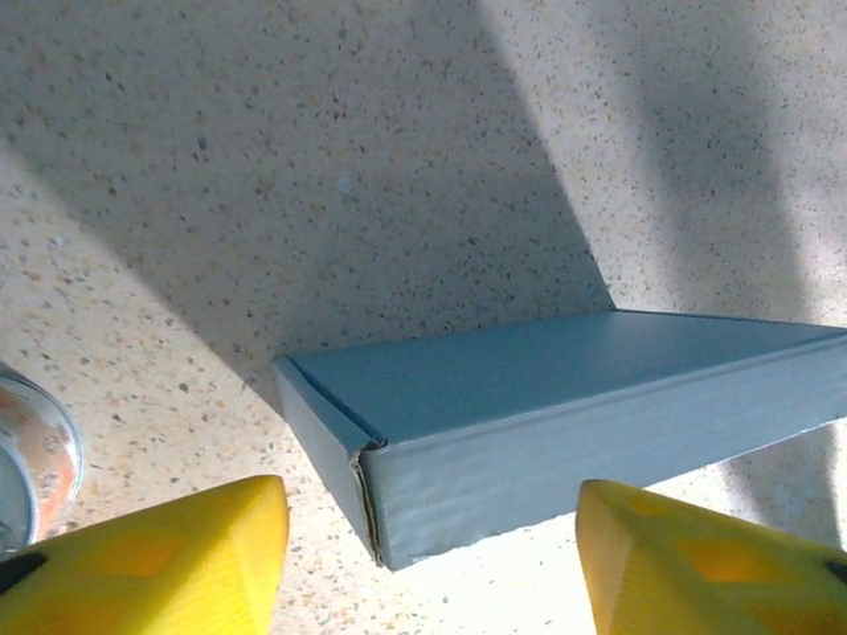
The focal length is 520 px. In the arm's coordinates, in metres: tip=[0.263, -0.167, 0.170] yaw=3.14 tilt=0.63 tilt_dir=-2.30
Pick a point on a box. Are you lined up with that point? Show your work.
Box: at (454, 439)
Going straight down, the gripper lands at: (382, 467)
Gap right in the picture ≈ 0.018 m
Gap up in the picture ≈ 0.005 m
Picture right, in the arm's axes = (cos(yaw), sin(yaw)) = (cos(3.14), sin(3.14)) = (-1.000, 0.002)
Picture up, in the arm's axes = (-sin(yaw), cos(yaw)) = (-0.002, -1.000)
Move = gap right · picture right + gap up · picture up = 0.018 · (-1.000, 0.002) + 0.005 · (-0.002, -1.000) = (-0.018, -0.005) m
Goal = tip + move = (0.263, -0.167) + (-0.018, -0.005) = (0.245, -0.172) m
Length of the move = √((-0.018)² + (-0.005)²) = 0.019 m
Lined up (within 0.02 m)? 0.019 < 0.02, so yes
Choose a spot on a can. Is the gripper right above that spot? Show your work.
Can: at (40, 437)
Going straight down, the gripper lands at: (382, 467)
Gap right in the picture ≈ -0.085 m
Gap up in the picture ≈ -0.007 m (measured parallel to the ground, though from here the point appears above the landing spot)
Picture right, in the arm's axes = (cos(yaw), sin(yaw)) = (cos(3.14), sin(3.14)) = (-1.000, 0.002)
Picture up, in the arm's axes = (-sin(yaw), cos(yaw)) = (-0.002, -1.000)
Move = gap right · picture right + gap up · picture up = -0.085 · (-1.000, 0.002) + (-0.007) · (-0.002, -1.000) = (0.085, 0.007) m
Goal = tip + move = (0.263, -0.167) + (0.085, 0.007) = (0.348, -0.160) m
Length of the move = √(0.085² + 0.007²) = 0.085 m
Lined up (within 0.02 m)? 0.085 ≥ 0.02, so no
